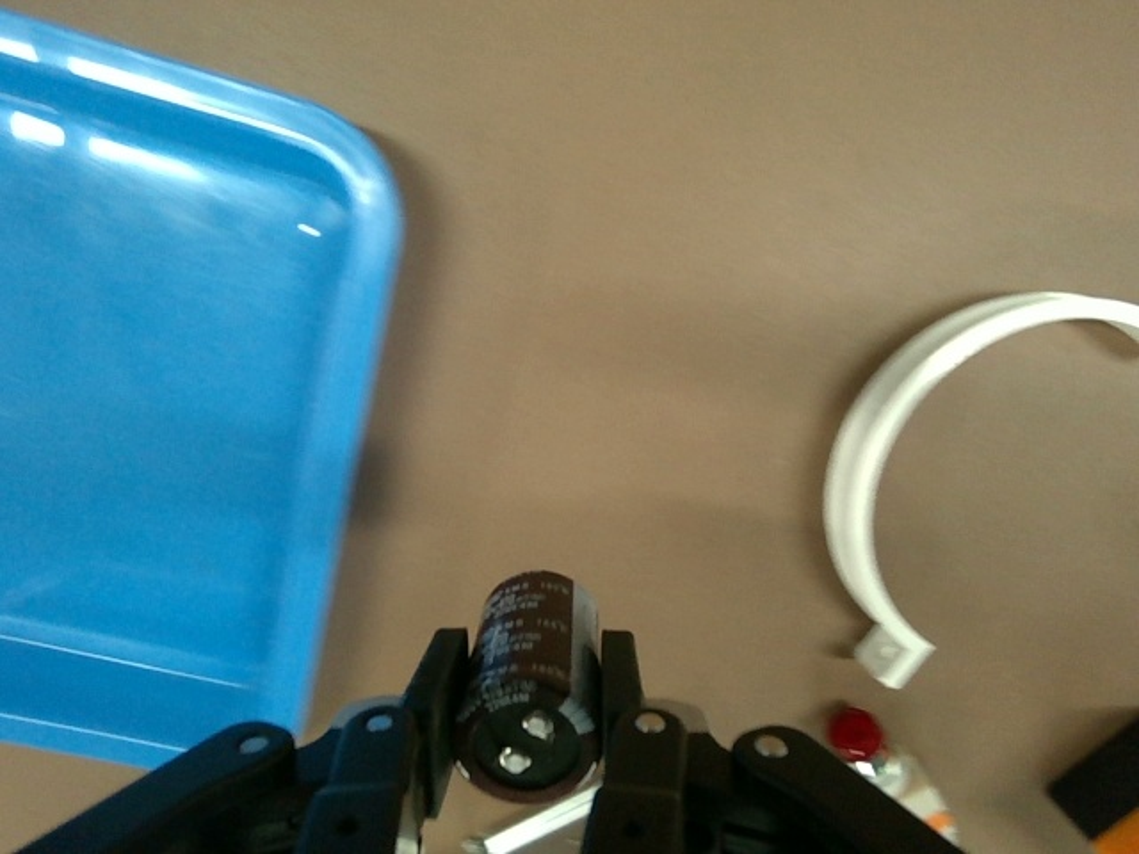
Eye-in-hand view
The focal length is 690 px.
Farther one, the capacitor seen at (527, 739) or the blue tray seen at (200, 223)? blue tray
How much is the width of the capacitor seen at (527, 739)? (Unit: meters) 0.026
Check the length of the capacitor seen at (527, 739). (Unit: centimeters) 5.0
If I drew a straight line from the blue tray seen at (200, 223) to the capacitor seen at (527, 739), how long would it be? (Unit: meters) 0.220
